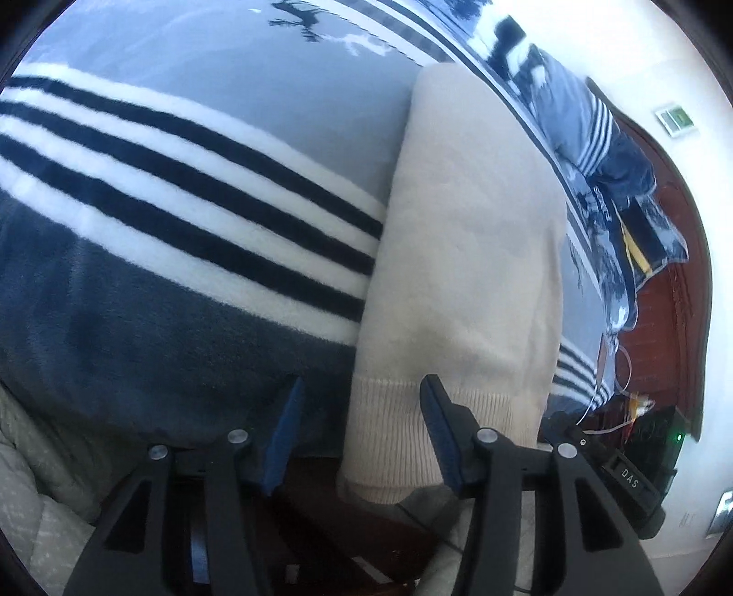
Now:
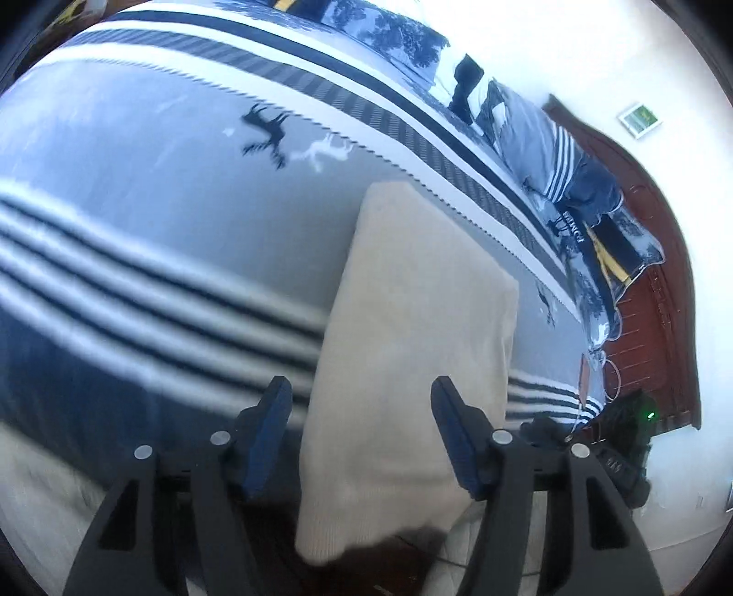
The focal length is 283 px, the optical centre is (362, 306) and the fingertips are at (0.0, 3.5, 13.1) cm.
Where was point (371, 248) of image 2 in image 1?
[430, 127]
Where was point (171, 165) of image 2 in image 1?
[191, 26]
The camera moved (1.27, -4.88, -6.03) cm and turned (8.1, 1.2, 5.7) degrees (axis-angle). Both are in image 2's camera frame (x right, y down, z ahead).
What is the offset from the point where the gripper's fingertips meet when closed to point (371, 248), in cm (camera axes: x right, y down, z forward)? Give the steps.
Same point in image 1: (430, 127)
Lens distortion: too large to triangulate
Estimated depth ~ 21.6 cm
Right of the camera = (x - centre x) * depth / focal length = (371 - 362) * 21.6 / 283 = 0.7 cm
Down from the camera = (y - centre y) * depth / focal length = (248 - 306) * 21.6 / 283 = -4.4 cm
Offset = (right, down, depth) - fingertips = (0.7, -4.4, 21.6) - (0.0, 3.5, 13.1) = (0.7, -7.9, 8.5) cm
Would the fingertips close on that exact spot? no
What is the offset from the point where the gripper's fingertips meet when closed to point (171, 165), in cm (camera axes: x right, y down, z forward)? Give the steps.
Same point in image 1: (191, 26)
Lens distortion: too large to triangulate
Estimated depth ~ 16.1 cm
Right of the camera ~ -14.8 cm
Down from the camera ~ -11.0 cm
Offset = (right, down, depth) - fingertips = (-14.8, -11.0, 16.1) - (0.0, 3.5, 13.1) = (-14.8, -14.5, 3.0) cm
Would the fingertips close on that exact spot? no
